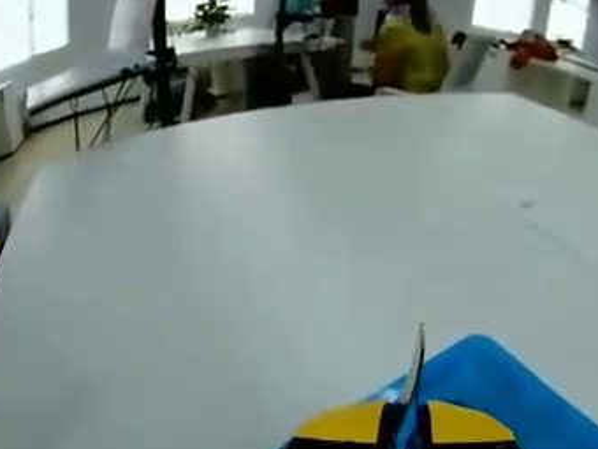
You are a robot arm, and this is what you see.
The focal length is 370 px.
Input: Going by depth from the camera, is the point at (203, 23) the nearer one relative to the point at (517, 372)? (Y/N)
Output: N.
Input: Need depth of the point at (218, 312) from the camera. (Unit: cm)
Output: The point at (218, 312) sits about 26.5 cm away.
Input: how far away is the point at (512, 344) from the point at (313, 256)
(Unit: cm)
Output: It comes to 17.3 cm.
Input: I'd like the distance from the camera to the point at (512, 344). (Unit: cm)
Output: 21.6 cm from the camera.
Input: depth from camera for the point at (554, 25)
(Unit: cm)
Output: Close to 401.9 cm.
